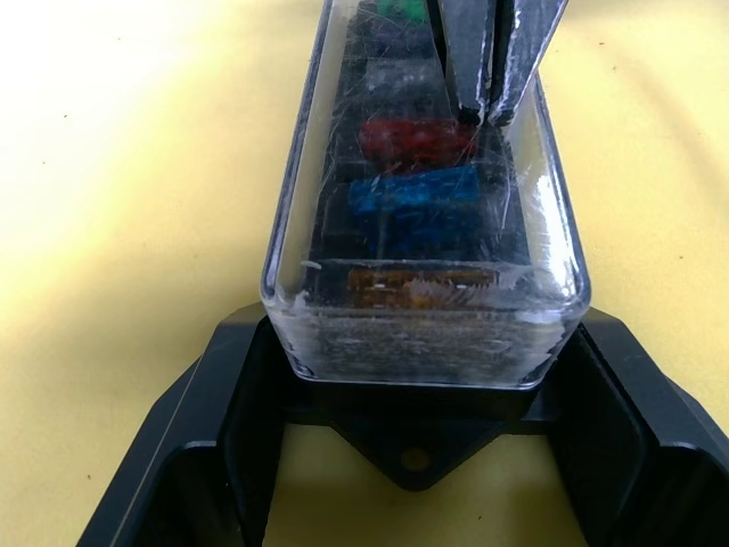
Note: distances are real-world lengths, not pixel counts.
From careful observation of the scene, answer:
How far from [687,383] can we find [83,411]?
0.118m

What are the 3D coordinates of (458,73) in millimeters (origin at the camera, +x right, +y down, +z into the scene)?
(14, -29, 67)

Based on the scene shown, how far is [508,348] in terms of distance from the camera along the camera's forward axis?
2.38 inches

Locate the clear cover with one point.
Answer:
(420, 308)

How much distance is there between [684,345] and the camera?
0.087 metres

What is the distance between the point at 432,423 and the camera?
0.074 meters

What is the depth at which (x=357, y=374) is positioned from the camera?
67mm

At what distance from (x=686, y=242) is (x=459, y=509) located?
78 millimetres

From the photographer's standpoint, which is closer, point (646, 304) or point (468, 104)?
point (468, 104)

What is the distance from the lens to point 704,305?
92mm

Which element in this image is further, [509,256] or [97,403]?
[97,403]

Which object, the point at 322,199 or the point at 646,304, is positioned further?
the point at 646,304

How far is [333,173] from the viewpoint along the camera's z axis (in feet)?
0.225

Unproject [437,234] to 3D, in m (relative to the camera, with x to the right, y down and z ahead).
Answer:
(0.010, -0.005, 0.062)

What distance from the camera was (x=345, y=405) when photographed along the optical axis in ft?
0.240

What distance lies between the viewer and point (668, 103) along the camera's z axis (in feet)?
0.421

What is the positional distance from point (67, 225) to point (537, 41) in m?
0.119

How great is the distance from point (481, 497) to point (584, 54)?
138 millimetres
